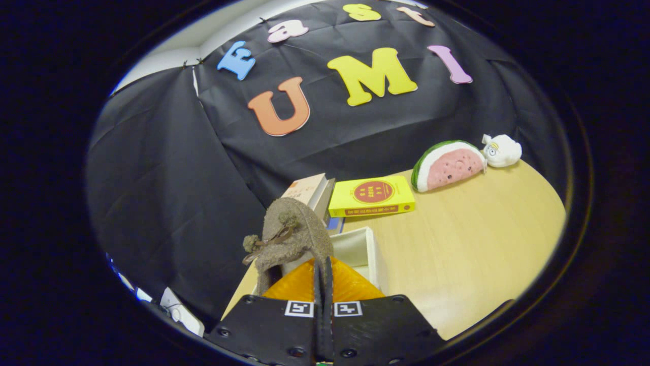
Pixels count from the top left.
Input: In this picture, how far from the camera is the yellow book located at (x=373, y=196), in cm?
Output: roughly 52.2 cm
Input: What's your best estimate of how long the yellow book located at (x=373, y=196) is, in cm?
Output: roughly 27.6 cm
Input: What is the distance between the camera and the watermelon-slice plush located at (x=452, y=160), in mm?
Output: roughly 431 mm
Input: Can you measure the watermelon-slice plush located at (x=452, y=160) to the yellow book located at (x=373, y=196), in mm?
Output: roughly 318 mm
